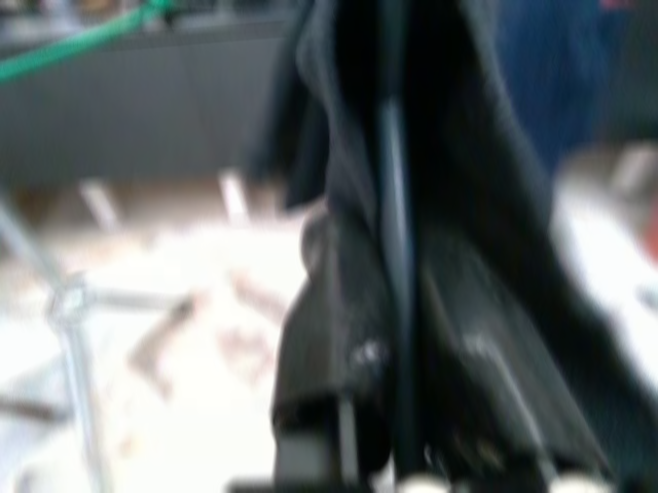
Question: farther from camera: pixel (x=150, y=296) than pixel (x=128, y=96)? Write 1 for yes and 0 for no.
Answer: 1

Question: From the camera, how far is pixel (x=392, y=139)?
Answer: Approximately 0.076 m

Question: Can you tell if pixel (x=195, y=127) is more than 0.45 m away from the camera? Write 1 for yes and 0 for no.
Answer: 1

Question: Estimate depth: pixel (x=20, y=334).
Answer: Approximately 0.950 m

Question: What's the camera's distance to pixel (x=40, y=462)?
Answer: Approximately 0.727 m

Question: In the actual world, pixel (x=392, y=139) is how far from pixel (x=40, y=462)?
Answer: Approximately 0.928 m

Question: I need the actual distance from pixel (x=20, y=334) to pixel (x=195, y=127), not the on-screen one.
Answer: Approximately 0.629 m

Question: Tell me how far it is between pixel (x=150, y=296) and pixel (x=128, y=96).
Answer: Approximately 0.468 m

